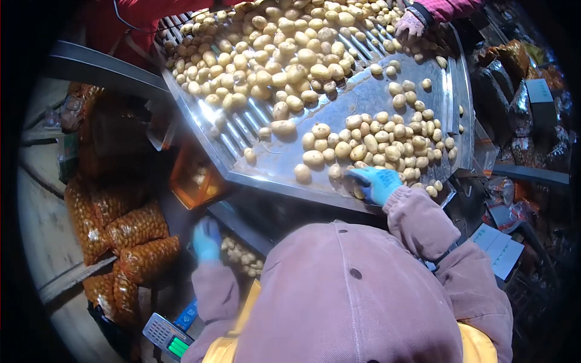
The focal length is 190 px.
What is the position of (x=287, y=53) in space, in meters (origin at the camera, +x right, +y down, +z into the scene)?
(-0.037, -0.352, 0.403)

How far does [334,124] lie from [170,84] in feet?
1.72

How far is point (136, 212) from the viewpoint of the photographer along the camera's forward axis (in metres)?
1.02

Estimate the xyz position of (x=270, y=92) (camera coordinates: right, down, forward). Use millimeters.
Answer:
(-83, -256, 458)

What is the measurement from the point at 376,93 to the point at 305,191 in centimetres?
34.0

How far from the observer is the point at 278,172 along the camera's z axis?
1.625ft

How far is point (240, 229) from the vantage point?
64.5 centimetres

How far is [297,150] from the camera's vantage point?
48.7 cm

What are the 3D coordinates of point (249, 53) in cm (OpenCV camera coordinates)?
(-14.9, -38.4, 42.5)

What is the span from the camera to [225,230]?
0.76 m

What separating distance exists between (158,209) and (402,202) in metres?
1.75

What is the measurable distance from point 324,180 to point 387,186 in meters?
0.18

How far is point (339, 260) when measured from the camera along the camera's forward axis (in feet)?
0.75

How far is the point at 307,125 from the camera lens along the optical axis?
47.3 centimetres

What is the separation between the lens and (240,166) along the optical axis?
500 millimetres

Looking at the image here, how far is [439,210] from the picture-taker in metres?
0.29

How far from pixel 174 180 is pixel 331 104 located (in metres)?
0.72

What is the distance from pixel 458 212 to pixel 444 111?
1.08 metres
